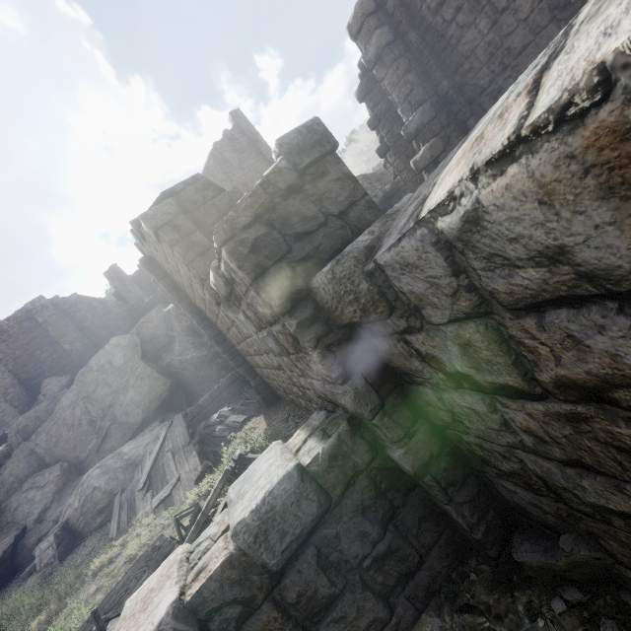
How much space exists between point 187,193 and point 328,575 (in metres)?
6.92

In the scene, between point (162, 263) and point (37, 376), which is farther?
point (37, 376)

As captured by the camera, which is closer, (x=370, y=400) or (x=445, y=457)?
(x=370, y=400)

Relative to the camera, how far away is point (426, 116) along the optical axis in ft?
30.0

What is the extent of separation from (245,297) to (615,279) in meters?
2.39

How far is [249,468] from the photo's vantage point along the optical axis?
304cm

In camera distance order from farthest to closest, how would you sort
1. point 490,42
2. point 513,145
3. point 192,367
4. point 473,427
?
point 192,367 → point 490,42 → point 473,427 → point 513,145

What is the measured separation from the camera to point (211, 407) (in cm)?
1552

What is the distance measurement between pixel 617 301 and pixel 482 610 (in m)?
2.82

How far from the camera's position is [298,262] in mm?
2379

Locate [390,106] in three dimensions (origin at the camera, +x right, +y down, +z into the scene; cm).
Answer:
(269, -744, 1126)

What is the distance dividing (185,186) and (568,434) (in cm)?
739

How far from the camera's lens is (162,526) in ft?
26.4

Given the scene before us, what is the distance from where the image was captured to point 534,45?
25.0ft

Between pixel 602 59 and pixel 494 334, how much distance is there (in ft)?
3.10

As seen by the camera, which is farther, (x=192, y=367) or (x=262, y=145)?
(x=262, y=145)

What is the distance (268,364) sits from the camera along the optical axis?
24.7ft

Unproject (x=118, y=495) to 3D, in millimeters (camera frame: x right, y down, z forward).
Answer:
(-7335, 6710, 11766)

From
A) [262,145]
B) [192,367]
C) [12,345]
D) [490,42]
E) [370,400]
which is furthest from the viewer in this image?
[262,145]

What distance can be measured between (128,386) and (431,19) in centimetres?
2206

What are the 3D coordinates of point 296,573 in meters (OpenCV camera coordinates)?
(-0.15, 1.96, 2.39)

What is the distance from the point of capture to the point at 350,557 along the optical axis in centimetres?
254

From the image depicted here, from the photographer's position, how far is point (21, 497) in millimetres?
17422
